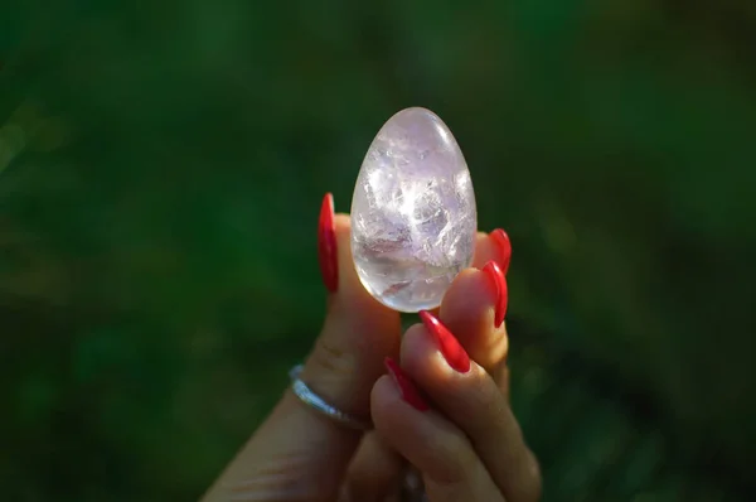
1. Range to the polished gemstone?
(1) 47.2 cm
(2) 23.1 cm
(2)
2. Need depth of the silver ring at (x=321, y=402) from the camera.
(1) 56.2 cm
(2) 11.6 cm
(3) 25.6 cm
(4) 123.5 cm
(3)
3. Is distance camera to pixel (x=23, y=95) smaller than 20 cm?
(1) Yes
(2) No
(2)
